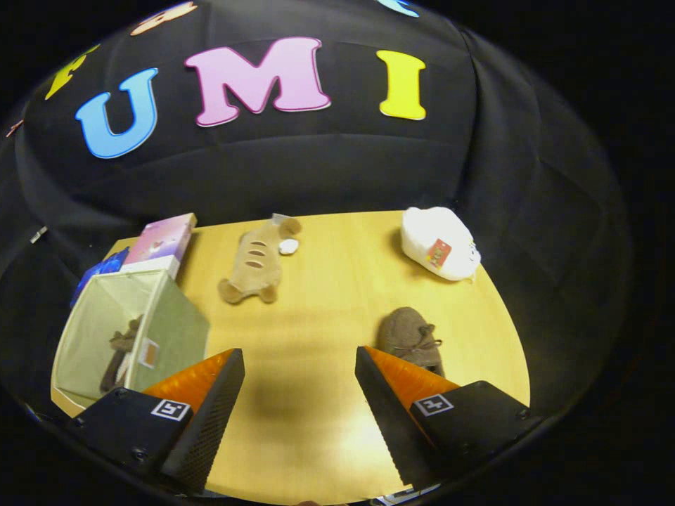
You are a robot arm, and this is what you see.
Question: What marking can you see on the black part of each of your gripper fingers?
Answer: Each one has a small square black-and-white marker, like a printed tag.

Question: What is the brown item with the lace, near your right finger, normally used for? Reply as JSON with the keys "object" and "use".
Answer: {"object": "shoe", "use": "worn on the foot to protect it"}

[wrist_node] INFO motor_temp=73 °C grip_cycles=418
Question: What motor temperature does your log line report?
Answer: 73 °C

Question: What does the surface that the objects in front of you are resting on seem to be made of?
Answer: It seems to be made of pale, yellowish wood or a wood-look laminate.

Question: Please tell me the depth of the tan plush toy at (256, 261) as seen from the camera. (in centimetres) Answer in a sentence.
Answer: It's 40.9 centimeters away.

